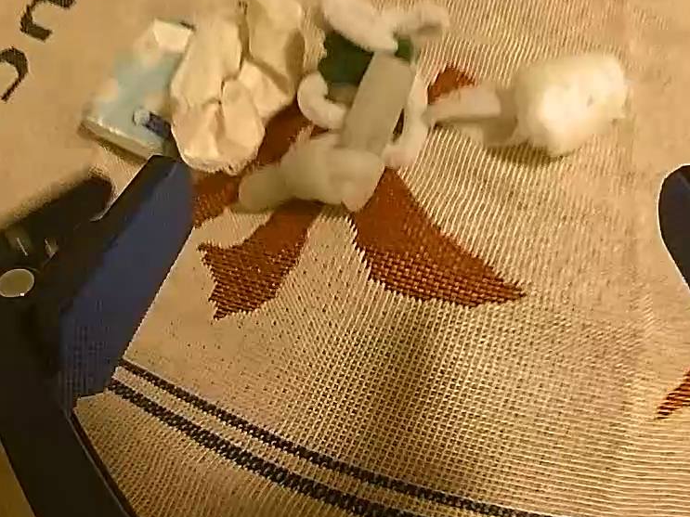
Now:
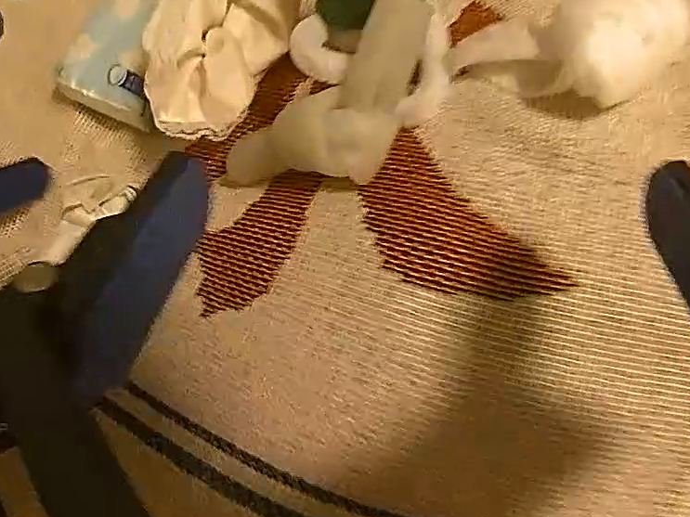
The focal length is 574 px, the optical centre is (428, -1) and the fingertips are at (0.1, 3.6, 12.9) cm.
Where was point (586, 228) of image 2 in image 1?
[536, 252]
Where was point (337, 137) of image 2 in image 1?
[335, 172]
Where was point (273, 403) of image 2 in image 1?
[277, 386]
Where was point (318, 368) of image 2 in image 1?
[317, 357]
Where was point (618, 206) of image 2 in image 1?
[563, 236]
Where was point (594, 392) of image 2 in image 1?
[541, 381]
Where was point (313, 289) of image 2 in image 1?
[312, 294]
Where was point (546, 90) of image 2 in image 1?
[506, 142]
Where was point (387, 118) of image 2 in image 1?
[376, 159]
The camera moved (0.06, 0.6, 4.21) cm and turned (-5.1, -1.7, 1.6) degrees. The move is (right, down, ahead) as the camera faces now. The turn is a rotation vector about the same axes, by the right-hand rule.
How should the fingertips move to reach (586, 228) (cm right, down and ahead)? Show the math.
Match in image 1: (536, 252)
Lens distortion: too large to triangulate
Depth by eye ≈ 15.1 cm
Right of the camera ≈ 4.5 cm
Down from the camera ≈ 6.6 cm
From the fingertips = (right, down, depth) - fingertips = (4.5, 6.6, 15.1) - (0.1, 3.6, 12.9) = (4.4, 3.0, 2.2) cm
Would the fingertips close on that exact spot? no
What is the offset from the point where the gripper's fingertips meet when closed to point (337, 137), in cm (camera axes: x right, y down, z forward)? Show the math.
Match in image 1: (335, 172)
Lens distortion: small
With the camera's turn undone = (335, 172) rotated by (5.1, 1.7, -1.6) degrees = (358, 119)
Parallax in x = 358 - 337 = 21 px
Pixels from centre = 358 - 428 = -70 px
Depth = (focal length × move right - pixels from centre × move ahead) / parallax = (574 × 0.06 - (-70) × 4.21) / 21 = (34.44 - (-294.7)) / 21 = 329.14 / 21 = 15.7 cm
Right of the camera ≈ -2.6 cm
Down from the camera ≈ 3.9 cm
From the fingertips = (right, down, depth) - fingertips = (-2.6, 3.9, 15.7) - (0.1, 3.6, 12.9) = (-2.7, 0.3, 2.8) cm
Would the fingertips close on that exact spot? no
